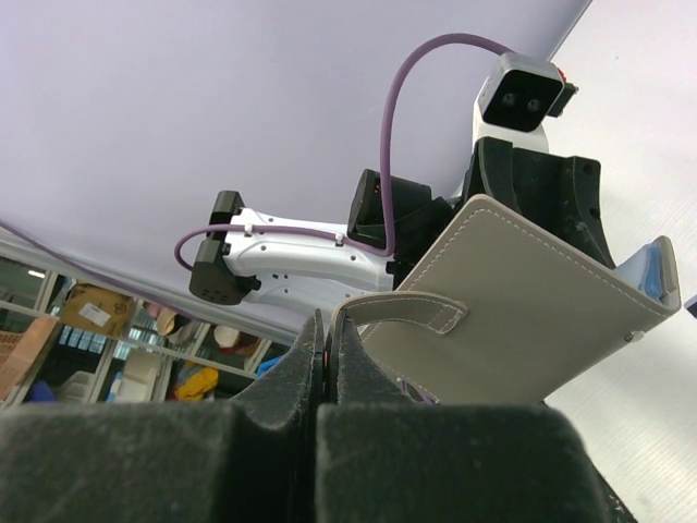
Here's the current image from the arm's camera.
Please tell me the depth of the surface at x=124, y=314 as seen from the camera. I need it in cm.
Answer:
roughly 210 cm
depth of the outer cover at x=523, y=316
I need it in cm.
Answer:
roughly 17 cm
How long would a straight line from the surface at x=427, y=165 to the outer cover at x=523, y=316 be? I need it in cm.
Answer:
roughly 71 cm
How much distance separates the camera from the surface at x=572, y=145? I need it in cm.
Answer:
roughly 62 cm
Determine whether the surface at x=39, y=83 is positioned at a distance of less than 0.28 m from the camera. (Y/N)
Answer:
N
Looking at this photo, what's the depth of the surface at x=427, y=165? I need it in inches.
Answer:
roughly 33 in
